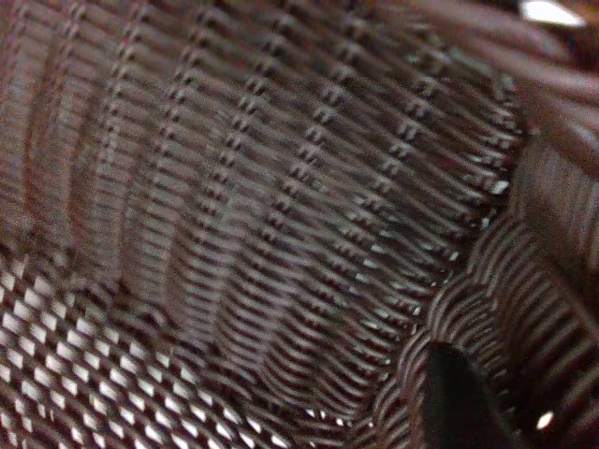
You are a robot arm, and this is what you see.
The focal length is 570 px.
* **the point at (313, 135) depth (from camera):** 20.1 cm.
